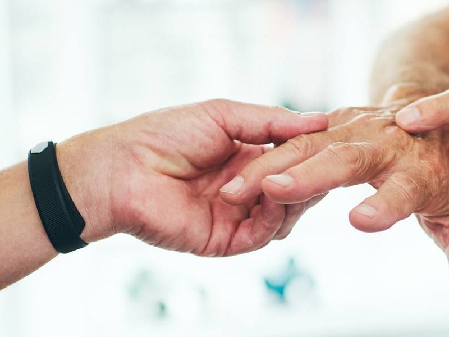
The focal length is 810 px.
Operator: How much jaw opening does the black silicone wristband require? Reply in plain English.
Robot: To grasp the black silicone wristband, the gripper must open about 0.8 inches.
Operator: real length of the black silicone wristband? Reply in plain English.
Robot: Judging from the image, the black silicone wristband is about 2.4 inches long.
